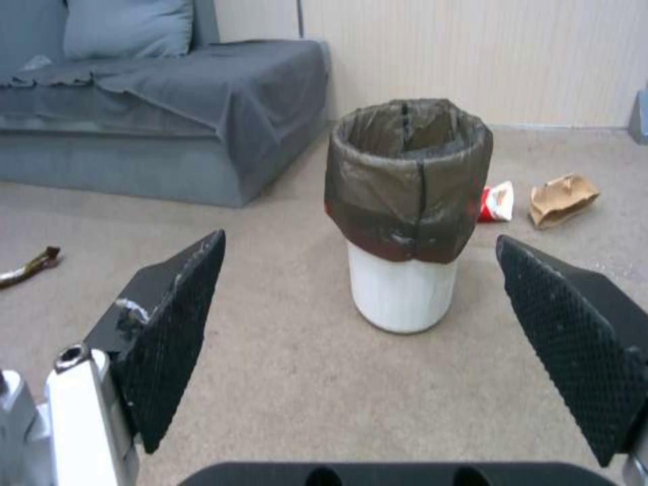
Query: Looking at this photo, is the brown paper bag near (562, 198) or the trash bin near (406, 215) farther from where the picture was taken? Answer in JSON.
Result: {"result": "brown paper bag"}
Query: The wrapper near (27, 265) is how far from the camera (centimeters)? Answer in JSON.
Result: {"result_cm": 85}
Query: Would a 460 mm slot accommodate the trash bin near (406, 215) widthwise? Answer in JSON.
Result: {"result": true}
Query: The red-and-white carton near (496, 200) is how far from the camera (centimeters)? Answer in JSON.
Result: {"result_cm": 85}
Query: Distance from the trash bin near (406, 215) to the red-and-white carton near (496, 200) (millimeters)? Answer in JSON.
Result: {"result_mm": 499}
